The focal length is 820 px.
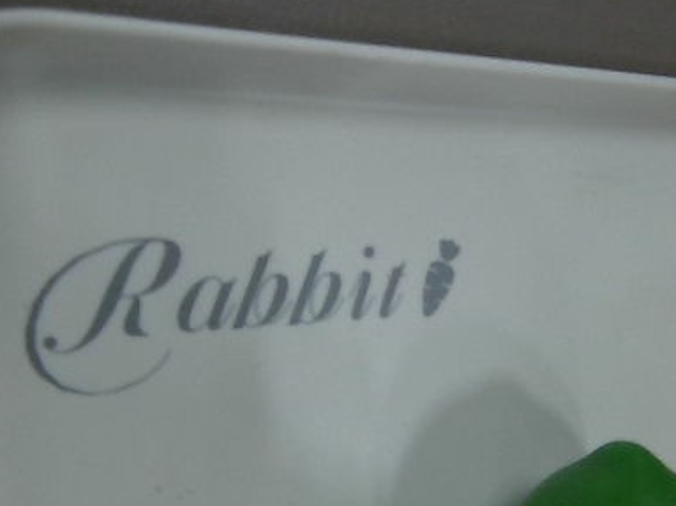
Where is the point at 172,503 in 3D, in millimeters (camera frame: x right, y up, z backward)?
(-31, -47, -155)

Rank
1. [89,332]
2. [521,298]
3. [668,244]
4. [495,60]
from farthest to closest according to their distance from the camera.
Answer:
[668,244] > [521,298] > [495,60] > [89,332]

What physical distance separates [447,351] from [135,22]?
93 millimetres

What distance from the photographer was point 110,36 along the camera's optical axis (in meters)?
0.138

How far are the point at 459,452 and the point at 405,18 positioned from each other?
9.6cm

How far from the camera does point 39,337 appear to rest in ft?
0.473

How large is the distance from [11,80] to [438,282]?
0.092 metres

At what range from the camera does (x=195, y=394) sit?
0.511ft

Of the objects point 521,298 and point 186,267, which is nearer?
point 186,267

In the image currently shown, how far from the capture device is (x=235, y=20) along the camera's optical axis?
15.9 centimetres

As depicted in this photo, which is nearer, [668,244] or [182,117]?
[182,117]

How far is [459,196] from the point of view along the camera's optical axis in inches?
7.10

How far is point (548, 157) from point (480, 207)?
0.022m

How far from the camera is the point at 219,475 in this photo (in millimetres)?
159

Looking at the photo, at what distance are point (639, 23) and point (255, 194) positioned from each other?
0.111 metres

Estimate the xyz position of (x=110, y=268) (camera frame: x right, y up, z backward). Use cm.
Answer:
(-4.0, -0.3, -14.9)

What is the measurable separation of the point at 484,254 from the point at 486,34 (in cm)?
4.9

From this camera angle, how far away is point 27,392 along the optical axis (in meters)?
0.143

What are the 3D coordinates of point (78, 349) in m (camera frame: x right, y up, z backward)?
(-0.045, -0.017, -0.147)

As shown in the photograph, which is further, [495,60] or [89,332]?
[495,60]

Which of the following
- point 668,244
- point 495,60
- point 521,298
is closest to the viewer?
point 495,60

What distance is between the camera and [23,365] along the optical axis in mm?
143

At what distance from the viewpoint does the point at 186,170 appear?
0.506 feet
